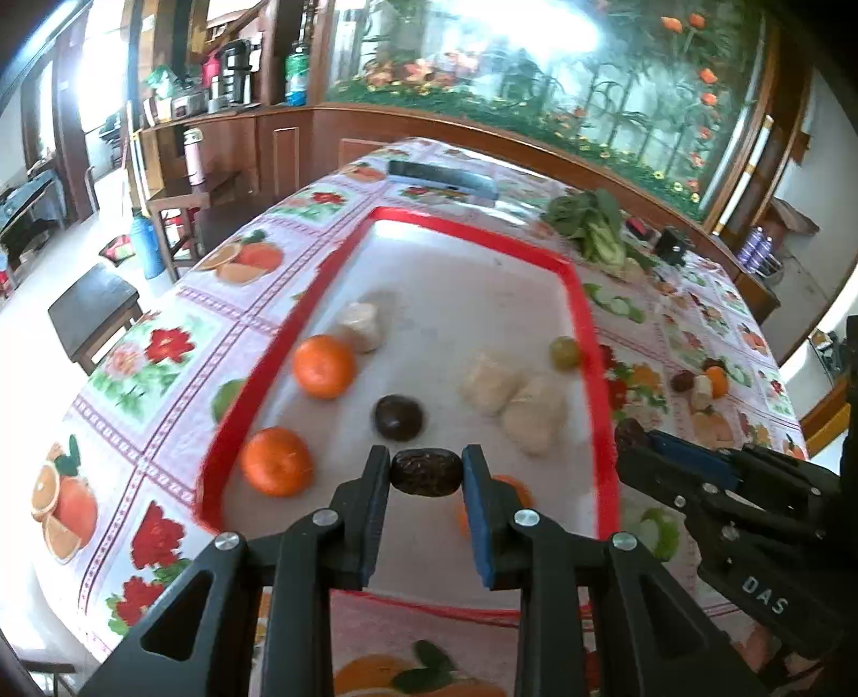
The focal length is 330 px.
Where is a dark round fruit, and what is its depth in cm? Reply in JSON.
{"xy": [399, 417], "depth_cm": 16.4}
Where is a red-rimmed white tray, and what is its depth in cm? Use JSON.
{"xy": [581, 301], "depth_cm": 25.3}
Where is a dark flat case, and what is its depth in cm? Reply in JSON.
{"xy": [442, 180], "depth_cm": 41.0}
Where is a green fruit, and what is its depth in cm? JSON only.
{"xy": [563, 353], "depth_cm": 22.5}
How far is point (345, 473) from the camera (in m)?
0.159
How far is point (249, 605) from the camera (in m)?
0.055
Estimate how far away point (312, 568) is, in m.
0.060
